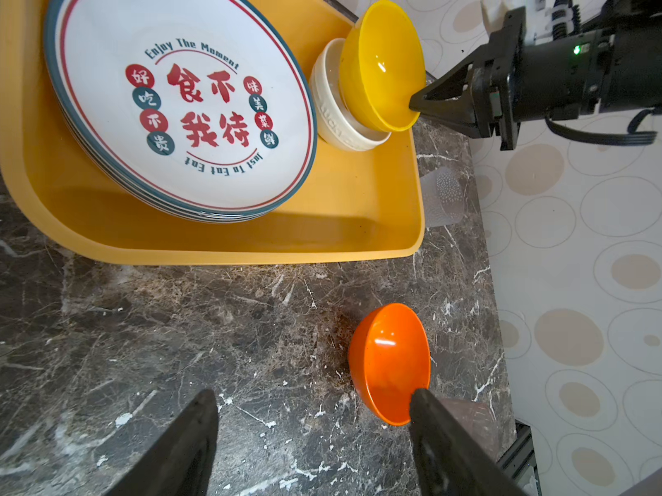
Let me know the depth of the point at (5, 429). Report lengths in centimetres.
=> Estimated at 14.7 centimetres.
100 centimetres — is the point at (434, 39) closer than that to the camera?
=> yep
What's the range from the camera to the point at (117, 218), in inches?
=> Looks like 7.7 inches.
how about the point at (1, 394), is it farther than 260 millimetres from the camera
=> nope
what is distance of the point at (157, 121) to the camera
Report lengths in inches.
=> Approximately 7.9 inches.
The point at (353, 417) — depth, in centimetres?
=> 31.7 centimetres.
